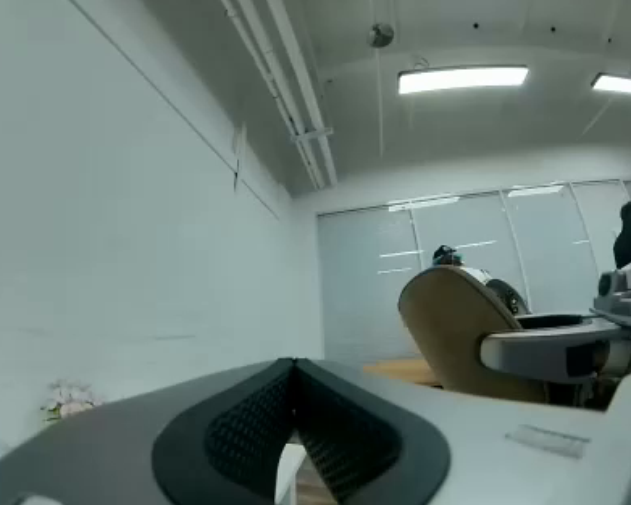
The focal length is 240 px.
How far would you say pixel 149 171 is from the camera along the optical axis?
824 mm

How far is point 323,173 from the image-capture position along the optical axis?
274.9 centimetres

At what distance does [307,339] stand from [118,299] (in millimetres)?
1946

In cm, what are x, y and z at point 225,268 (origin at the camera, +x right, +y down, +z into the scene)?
(-51.0, 9.4, 131.7)

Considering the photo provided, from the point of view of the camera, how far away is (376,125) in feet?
9.692

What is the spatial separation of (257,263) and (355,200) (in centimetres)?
148.2

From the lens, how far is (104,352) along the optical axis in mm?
563

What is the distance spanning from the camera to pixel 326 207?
2.766m

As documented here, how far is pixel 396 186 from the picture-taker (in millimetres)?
2666

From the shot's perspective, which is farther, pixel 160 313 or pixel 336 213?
pixel 336 213

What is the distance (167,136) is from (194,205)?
35.8cm

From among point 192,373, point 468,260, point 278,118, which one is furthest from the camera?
point 278,118

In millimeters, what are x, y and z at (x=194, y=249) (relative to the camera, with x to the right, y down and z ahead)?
(-575, -14, 1073)

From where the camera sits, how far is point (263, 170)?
6.927 ft

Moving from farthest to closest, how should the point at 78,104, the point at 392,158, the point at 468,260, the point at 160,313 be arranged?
the point at 392,158 → the point at 468,260 → the point at 160,313 → the point at 78,104

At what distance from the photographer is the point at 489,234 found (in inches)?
90.09

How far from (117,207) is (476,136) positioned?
3.559m

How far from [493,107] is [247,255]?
3547 millimetres

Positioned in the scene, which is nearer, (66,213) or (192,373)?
(66,213)

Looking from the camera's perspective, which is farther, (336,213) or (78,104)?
(336,213)

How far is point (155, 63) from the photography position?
2.649ft

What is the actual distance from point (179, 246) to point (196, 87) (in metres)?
1.014

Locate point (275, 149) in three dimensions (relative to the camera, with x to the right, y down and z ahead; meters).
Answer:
(-0.425, -1.130, 2.500)
